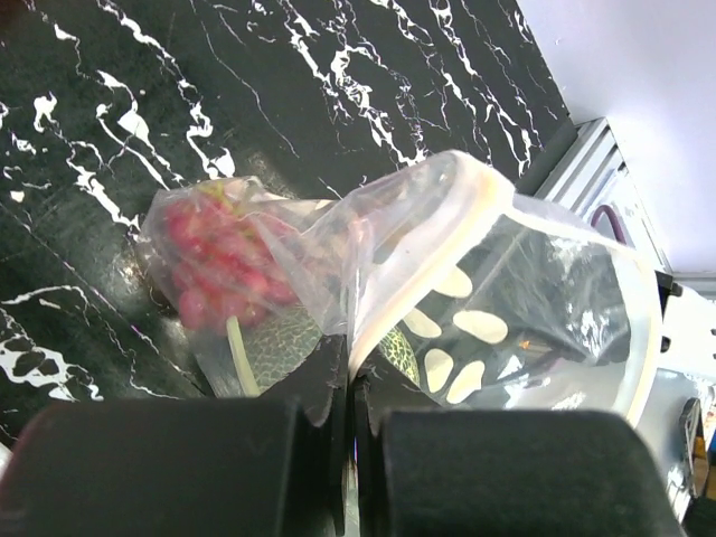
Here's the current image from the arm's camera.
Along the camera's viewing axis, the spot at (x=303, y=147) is 34.7 cm out.
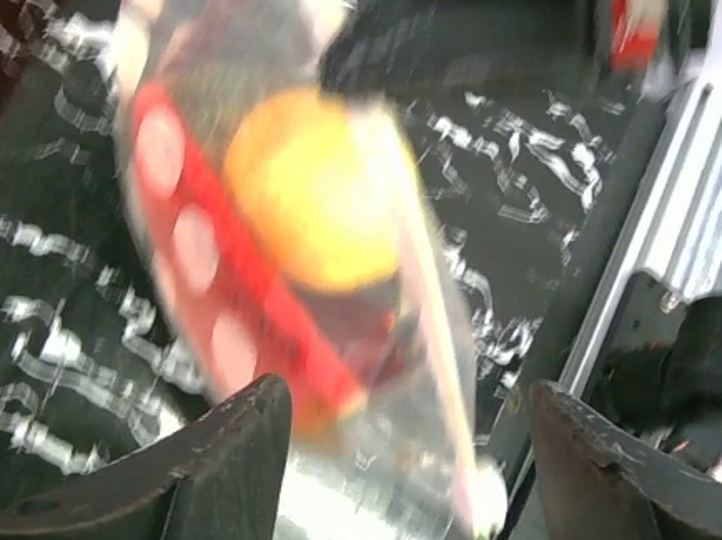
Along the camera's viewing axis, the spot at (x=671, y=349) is 41.3 cm out.
